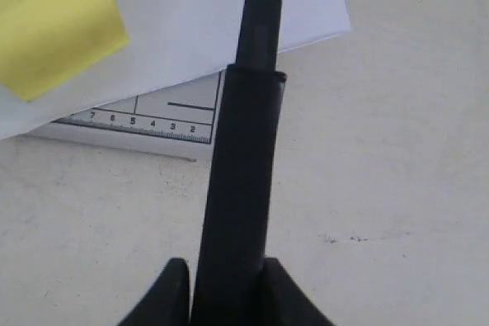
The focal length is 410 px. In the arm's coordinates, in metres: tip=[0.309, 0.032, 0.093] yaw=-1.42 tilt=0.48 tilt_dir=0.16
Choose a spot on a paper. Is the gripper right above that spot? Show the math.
Paper: pixel (31, 44)
Spot straight below the gripper: (221, 288)
Offset right in the image: about -0.081 m
Offset up in the image: about 0.093 m
Image right, in the arm's axes = (cos(yaw), sin(yaw)) = (cos(-1.42), sin(-1.42)) = (0.150, -0.989)
Image up, in the arm's axes = (-sin(yaw), cos(yaw)) = (0.989, 0.150)
Move = offset right * image right + offset up * image up = -0.081 * (0.150, -0.989) + 0.093 * (0.989, 0.150) = (0.080, 0.094) m
Target = tip + move = (0.309, 0.032) + (0.080, 0.094) = (0.389, 0.126) m
Distance to move = sqrt(0.080^2 + 0.094^2) = 0.123 m
Lined up (within 0.02 m)? 0.123 >= 0.02, so no
